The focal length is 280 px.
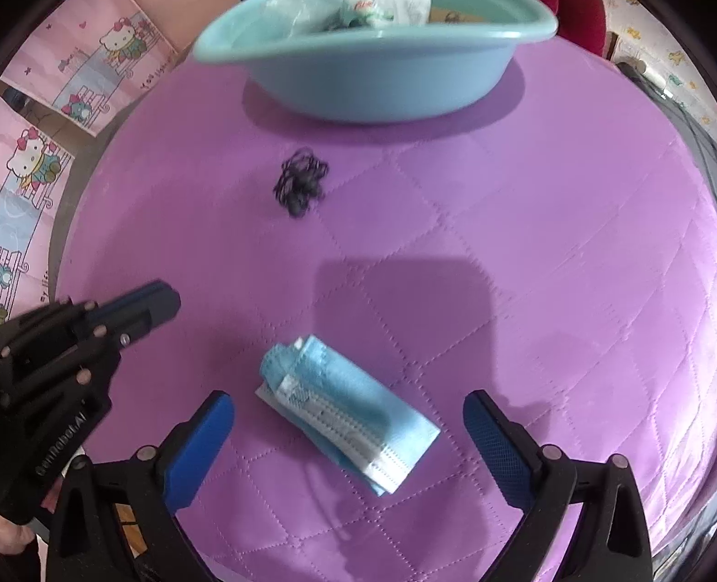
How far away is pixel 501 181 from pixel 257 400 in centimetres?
20.0

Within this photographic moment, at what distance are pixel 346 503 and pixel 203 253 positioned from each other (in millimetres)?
188

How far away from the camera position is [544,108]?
0.16 m

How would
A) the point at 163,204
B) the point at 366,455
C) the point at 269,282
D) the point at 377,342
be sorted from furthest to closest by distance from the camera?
the point at 163,204
the point at 269,282
the point at 377,342
the point at 366,455

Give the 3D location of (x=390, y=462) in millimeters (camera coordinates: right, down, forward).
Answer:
(14, 71, 101)

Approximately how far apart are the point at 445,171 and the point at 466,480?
0.589 feet

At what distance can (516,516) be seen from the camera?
100 mm

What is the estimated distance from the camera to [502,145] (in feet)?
0.52

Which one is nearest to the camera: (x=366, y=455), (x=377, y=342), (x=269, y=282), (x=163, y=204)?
(x=366, y=455)

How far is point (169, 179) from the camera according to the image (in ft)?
0.68

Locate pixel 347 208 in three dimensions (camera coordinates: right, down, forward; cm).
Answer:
(-0.7, -5.0, 16.6)

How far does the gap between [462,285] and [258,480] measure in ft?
0.54

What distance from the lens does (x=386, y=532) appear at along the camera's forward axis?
11.5 centimetres

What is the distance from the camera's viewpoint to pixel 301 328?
15.4cm

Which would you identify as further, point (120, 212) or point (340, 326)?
point (120, 212)

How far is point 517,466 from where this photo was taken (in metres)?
0.06

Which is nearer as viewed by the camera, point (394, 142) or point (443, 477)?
point (443, 477)

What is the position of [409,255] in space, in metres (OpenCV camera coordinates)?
(0.028, -0.019, 0.152)

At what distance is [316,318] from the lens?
0.503 ft

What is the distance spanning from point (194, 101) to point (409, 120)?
0.859 ft

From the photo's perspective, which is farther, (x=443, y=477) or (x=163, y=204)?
(x=163, y=204)

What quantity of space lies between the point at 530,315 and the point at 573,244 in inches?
2.24

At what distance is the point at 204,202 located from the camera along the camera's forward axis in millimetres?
191
